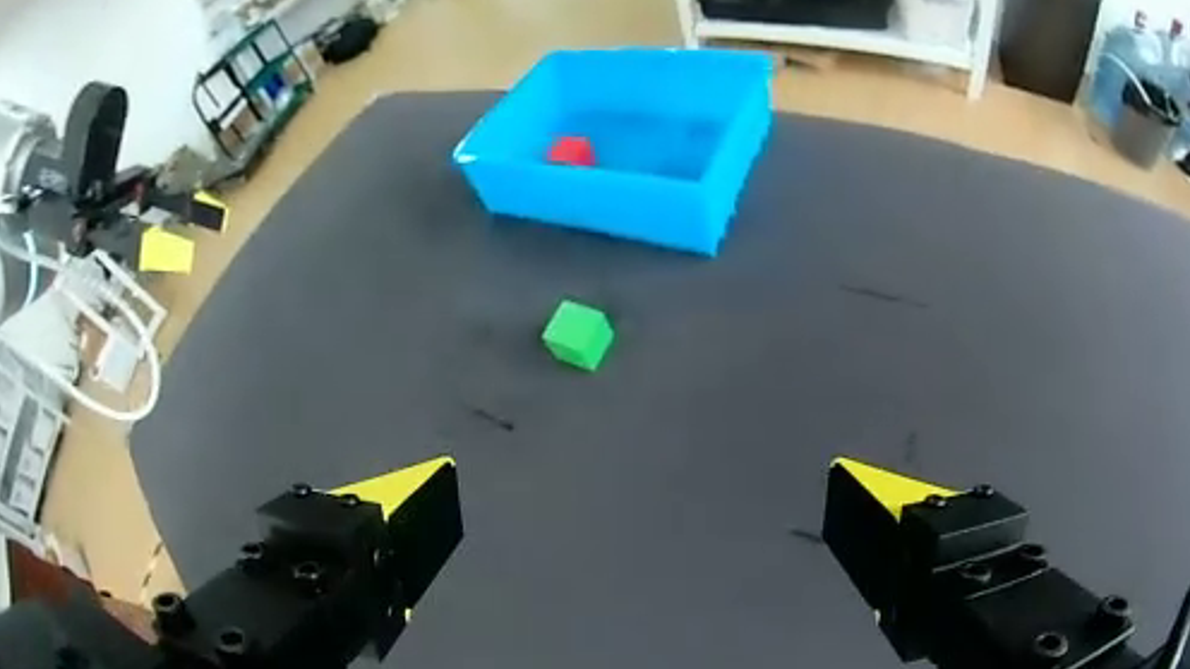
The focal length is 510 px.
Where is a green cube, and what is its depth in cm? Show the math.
Location: (577, 334)
Opposite edges: (551, 321), (607, 349)
Size in the image = √((607 − 551)² + (349 − 321)²) = 63 px
Actual size ≈ 4.0 cm
Depth = focal length × actual size / size in the image = 510 × 4.0 / 63 = 32.4 cm
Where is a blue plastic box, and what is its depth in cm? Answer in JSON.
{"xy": [672, 123], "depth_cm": 46.1}
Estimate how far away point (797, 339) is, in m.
0.31
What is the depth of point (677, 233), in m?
0.36
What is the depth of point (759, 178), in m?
0.40
